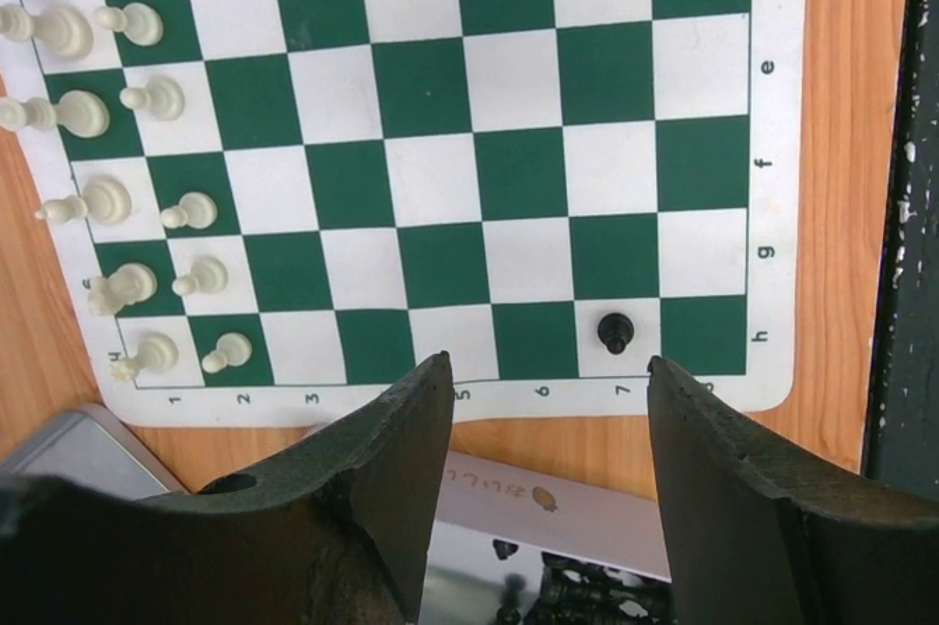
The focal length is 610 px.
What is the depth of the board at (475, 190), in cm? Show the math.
Actual size ~ 33.6 cm
Edges: (38, 190), (798, 190)
Size in the image = 798 - 38 = 760 px
Distance from the camera = focal length * actual size / size in the image = 610 * 33.6 / 760 = 27.0 cm
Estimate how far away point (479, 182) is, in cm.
25.4
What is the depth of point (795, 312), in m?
0.260
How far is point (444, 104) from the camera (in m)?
0.246
